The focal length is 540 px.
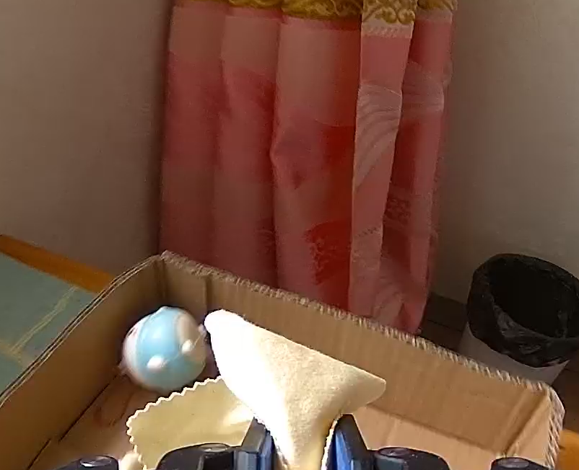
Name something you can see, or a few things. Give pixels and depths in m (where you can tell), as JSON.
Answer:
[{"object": "black bin", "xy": [531, 316]}, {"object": "pale yellow cloth", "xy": [301, 384], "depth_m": 0.128}]

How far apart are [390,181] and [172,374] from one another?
1.808 feet

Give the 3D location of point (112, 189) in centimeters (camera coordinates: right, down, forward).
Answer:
(-21.9, -6.0, 64.3)

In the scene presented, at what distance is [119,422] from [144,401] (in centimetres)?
2.1

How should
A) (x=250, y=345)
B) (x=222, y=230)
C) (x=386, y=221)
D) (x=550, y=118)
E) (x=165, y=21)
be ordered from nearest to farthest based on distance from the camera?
(x=250, y=345)
(x=165, y=21)
(x=222, y=230)
(x=386, y=221)
(x=550, y=118)

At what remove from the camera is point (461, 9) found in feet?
2.812

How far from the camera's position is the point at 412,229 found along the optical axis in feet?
2.740

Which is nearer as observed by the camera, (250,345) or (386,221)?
(250,345)

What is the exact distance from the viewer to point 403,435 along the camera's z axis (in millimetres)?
302

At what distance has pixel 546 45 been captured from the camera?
0.826m

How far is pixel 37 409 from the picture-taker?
0.828ft

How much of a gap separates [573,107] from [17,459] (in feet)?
3.174

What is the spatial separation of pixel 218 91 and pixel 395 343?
454 mm

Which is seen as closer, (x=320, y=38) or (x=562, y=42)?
(x=320, y=38)

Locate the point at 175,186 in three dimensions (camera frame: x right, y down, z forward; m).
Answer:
(-0.155, -0.068, 0.720)

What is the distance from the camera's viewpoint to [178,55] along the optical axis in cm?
63.4

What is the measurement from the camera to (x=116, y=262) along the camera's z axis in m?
0.699

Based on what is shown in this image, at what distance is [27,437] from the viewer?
24.6 cm
